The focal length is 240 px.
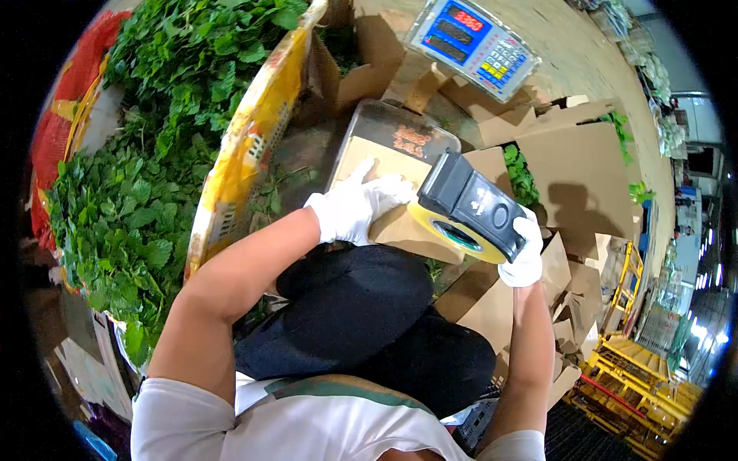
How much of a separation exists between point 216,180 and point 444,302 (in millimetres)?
663

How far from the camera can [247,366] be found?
0.979 ft

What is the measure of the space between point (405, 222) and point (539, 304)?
9.64 inches

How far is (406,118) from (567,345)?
102.5cm

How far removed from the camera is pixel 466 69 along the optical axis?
33.4cm

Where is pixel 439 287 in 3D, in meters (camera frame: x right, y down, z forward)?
(0.199, 0.162, 0.715)

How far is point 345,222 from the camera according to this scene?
1.016 ft

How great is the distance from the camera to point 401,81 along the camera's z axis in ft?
1.949

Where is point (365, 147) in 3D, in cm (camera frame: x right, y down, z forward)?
(-1.8, -13.8, 35.1)

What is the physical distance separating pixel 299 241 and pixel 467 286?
553 mm

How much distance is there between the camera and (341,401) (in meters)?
0.177

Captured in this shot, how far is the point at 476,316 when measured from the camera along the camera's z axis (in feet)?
1.980

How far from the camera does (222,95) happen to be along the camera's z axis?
0.239 m

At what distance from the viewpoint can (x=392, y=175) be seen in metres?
0.367

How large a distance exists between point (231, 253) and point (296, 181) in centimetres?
39.0

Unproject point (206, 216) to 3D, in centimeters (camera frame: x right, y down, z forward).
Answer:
(-20.7, -2.3, 23.2)

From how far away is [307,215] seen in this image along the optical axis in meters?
0.292

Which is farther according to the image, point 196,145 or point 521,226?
point 196,145

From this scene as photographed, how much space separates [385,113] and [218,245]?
46.9 centimetres
